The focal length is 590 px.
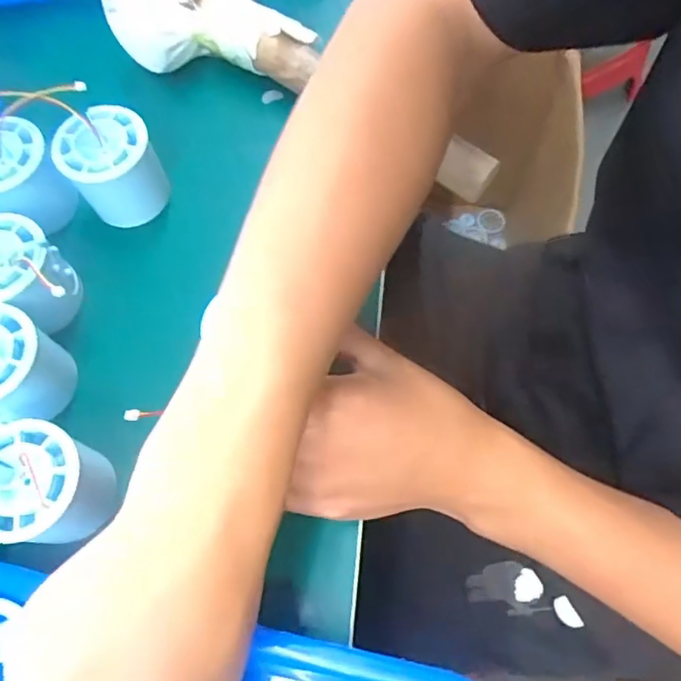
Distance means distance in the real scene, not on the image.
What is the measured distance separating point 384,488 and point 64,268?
8.88 inches

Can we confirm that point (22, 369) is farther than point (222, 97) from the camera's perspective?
No

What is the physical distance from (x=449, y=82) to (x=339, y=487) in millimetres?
187

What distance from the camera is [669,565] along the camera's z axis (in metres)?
0.28

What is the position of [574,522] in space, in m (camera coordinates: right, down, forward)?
(0.114, 0.089, 0.285)

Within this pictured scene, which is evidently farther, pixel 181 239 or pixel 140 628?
pixel 181 239

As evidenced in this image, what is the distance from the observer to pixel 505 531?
29.3cm

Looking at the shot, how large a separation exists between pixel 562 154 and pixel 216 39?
0.58 metres

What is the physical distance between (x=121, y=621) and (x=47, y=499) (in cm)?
9.7

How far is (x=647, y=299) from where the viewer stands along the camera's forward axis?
0.33 meters

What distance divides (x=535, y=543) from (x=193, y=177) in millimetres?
384

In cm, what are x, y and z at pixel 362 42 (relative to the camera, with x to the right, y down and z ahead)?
(0.9, -12.9, 25.4)

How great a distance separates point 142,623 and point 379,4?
26.3cm

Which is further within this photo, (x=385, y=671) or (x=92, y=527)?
(x=92, y=527)

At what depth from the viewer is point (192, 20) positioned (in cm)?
39.5

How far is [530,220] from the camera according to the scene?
0.88 m

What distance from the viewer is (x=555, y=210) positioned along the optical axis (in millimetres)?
864

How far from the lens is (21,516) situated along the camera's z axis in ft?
0.87

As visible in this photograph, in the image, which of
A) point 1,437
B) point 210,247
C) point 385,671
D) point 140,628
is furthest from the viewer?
point 210,247

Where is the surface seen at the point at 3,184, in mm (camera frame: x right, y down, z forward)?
(-196, -91, 340)

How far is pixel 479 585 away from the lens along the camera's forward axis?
459 millimetres

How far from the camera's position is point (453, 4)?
8.86 inches

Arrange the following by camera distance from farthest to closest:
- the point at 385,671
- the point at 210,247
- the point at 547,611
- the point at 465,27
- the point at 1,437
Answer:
1. the point at 210,247
2. the point at 547,611
3. the point at 1,437
4. the point at 385,671
5. the point at 465,27
